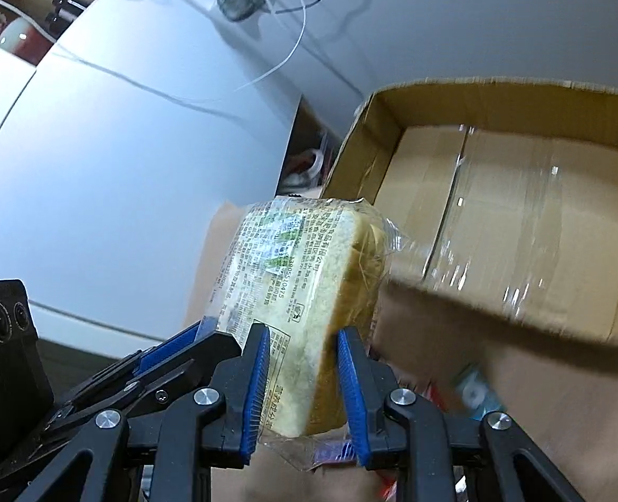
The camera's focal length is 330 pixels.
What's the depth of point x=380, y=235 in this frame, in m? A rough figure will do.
0.12
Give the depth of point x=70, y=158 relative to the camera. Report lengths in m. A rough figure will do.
0.36
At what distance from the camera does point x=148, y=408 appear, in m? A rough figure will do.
0.11
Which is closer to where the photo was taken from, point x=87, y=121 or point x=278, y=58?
point x=87, y=121
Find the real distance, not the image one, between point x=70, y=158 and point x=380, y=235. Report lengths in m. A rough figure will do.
0.45
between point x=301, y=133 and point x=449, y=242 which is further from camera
point x=301, y=133
